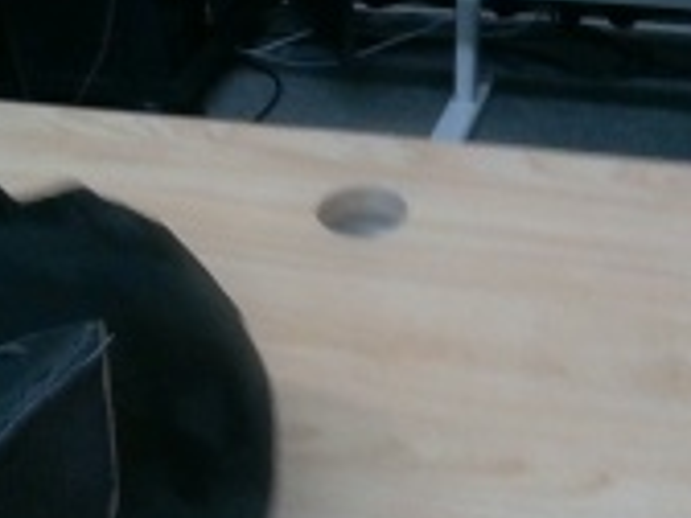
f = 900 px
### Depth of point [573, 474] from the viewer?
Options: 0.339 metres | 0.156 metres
0.339 metres

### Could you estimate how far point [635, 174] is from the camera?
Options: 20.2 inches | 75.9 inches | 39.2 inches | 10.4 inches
20.2 inches

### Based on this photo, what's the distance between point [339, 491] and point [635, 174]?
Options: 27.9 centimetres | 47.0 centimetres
27.9 centimetres

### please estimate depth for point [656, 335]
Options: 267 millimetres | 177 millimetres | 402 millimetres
402 millimetres

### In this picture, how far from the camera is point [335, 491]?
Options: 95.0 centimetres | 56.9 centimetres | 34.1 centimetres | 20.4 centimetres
34.1 centimetres

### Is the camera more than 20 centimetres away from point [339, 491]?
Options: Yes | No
Yes

